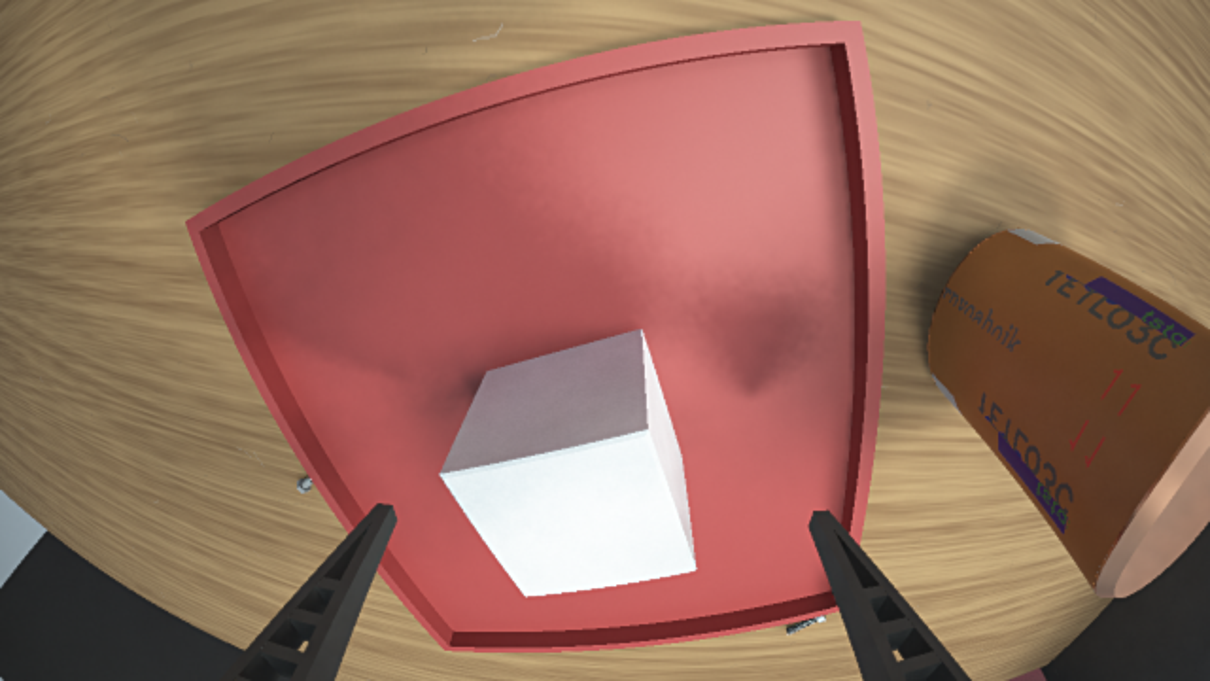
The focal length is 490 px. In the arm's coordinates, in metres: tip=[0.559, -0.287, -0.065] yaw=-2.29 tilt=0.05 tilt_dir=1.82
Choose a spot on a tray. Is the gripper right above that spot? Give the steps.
Tray: at (573, 254)
Spot straight below the gripper: (603, 520)
Error right in the picture ~ -0.012 m
Error up in the picture ~ 0.052 m
Picture right, in the arm's axes = (cos(yaw), sin(yaw)) = (cos(-2.29), sin(-2.29)) = (-0.659, -0.752)
Picture up, in the arm's axes = (-sin(yaw), cos(yaw)) = (0.752, -0.659)
Move = error right * picture right + error up * picture up = -0.012 * (-0.659, -0.752) + 0.052 * (0.752, -0.659) = (0.047, -0.025) m
Goal = tip + move = (0.559, -0.287) + (0.047, -0.025) = (0.606, -0.312) m
Length of the move = sqrt(0.047**2 + (-0.025)**2) = 0.053 m
Lined up (within 0.02 m)? 0.053 >= 0.02, so no
